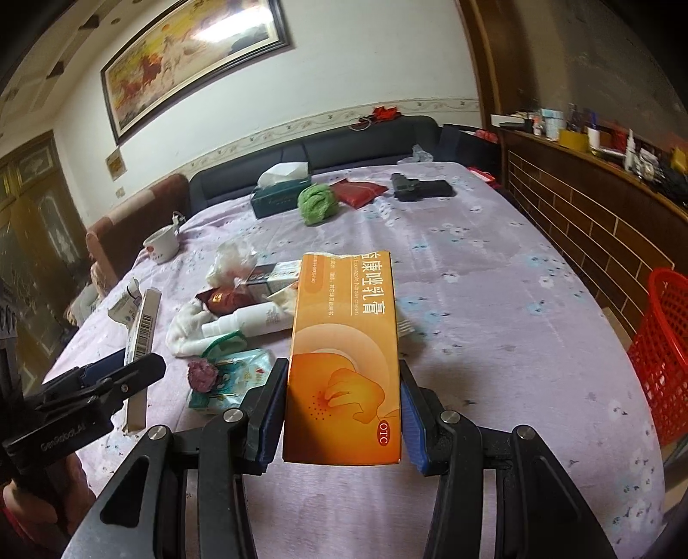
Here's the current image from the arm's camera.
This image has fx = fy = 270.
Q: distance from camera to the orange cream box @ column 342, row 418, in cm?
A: Somewhere near 9 centimetres.
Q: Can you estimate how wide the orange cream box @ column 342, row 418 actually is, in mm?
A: Around 44 millimetres, I'd say.
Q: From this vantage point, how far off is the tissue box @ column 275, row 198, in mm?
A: I'd estimate 541 millimetres.
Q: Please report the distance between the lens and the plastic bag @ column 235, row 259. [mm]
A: About 282 millimetres.
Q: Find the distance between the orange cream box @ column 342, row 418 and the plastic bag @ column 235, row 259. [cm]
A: Approximately 24 centimetres.
